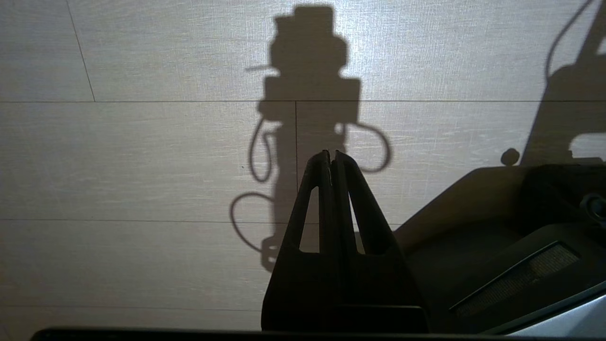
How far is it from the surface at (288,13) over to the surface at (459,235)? 407 mm.
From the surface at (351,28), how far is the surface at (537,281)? 337 mm.
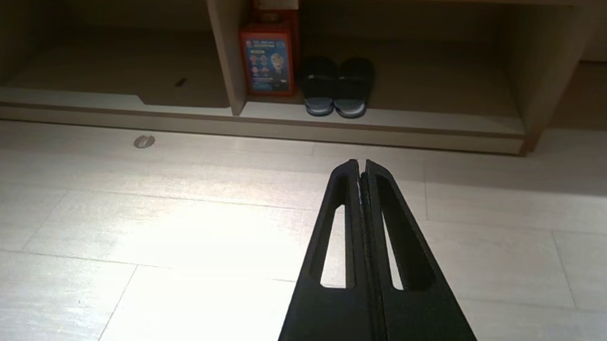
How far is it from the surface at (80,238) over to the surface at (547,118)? 1158 mm.
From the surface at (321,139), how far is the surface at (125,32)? 893 mm.
